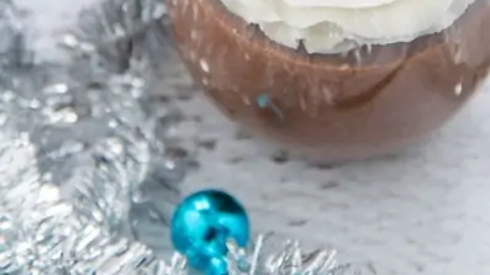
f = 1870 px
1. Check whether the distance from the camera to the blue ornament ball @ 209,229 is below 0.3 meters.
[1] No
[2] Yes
1
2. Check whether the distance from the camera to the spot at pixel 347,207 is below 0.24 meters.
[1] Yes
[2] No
2
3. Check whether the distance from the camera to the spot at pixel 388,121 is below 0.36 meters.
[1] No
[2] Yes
1
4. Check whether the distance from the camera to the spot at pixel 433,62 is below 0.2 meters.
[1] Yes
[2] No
2
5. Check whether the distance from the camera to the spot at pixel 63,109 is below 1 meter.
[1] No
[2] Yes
2
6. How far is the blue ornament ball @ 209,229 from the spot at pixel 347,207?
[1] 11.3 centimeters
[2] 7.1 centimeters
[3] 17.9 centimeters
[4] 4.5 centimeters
4
